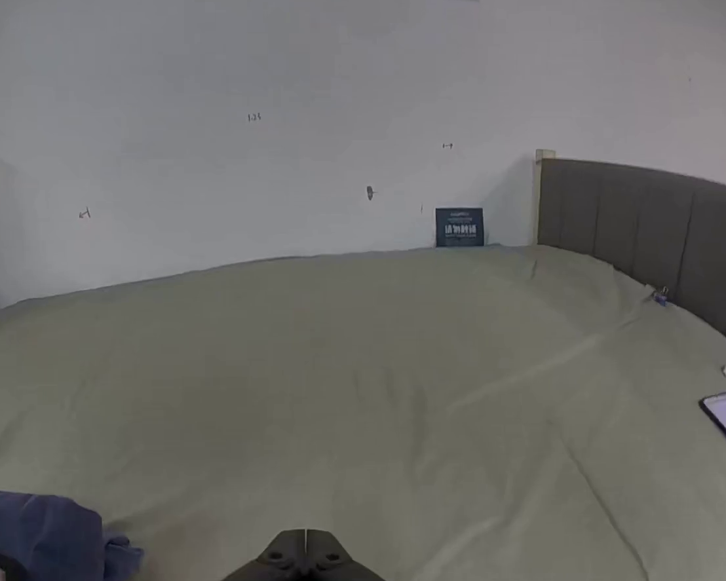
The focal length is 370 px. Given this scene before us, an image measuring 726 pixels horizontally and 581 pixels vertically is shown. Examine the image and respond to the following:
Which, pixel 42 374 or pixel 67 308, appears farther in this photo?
pixel 67 308

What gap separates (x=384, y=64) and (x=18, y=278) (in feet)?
5.113

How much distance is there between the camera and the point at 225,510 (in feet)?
0.875

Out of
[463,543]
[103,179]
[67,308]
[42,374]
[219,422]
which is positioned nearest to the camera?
[463,543]

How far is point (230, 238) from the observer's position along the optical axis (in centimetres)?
118.8

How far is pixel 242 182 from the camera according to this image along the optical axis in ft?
3.753

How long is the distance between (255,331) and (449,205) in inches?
35.42

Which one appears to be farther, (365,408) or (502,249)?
(502,249)

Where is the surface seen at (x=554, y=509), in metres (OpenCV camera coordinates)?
(0.176, 0.179, 0.262)

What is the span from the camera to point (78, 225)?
1.065 meters

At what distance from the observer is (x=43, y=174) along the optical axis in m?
0.980

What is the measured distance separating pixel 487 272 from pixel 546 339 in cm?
36.5

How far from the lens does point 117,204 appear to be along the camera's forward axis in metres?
1.078

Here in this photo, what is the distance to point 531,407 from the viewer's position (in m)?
0.396

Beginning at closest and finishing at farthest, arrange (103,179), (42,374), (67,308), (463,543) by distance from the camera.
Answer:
(463,543), (42,374), (67,308), (103,179)

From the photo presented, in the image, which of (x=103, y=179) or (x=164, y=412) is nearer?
(x=164, y=412)

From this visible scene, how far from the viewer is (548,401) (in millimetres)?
405

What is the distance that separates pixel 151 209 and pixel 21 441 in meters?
0.956

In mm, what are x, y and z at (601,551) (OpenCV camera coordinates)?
(209, 196, 216)

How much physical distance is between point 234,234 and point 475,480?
1091 mm

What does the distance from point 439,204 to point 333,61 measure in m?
0.587

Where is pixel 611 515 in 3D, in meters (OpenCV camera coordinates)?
(0.235, 0.183, 0.247)

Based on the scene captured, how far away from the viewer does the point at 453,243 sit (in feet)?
4.335
